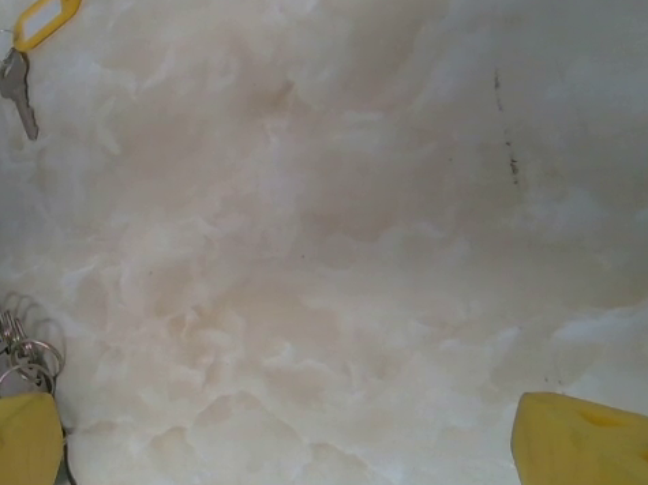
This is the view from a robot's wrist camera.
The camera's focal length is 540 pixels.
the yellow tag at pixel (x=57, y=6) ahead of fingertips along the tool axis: 209 mm
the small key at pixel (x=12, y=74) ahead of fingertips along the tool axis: 211 mm
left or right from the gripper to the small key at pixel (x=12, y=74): left
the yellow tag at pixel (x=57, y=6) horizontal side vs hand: left
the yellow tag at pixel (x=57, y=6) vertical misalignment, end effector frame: up 52 mm
